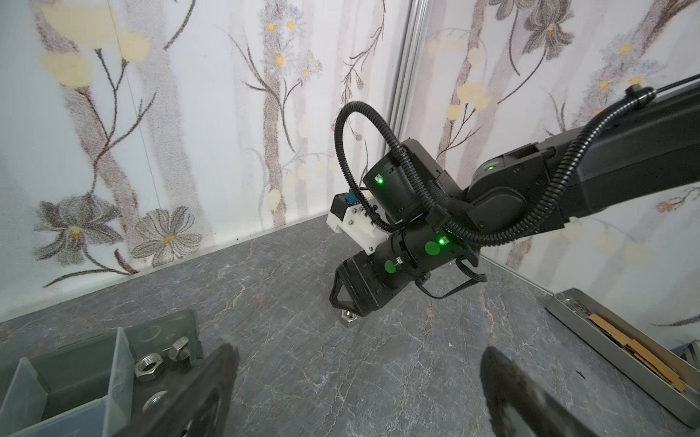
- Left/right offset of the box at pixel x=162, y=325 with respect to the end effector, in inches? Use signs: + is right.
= -8.6
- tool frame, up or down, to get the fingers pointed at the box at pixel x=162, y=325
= down
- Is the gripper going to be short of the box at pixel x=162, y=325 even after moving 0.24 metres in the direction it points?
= No
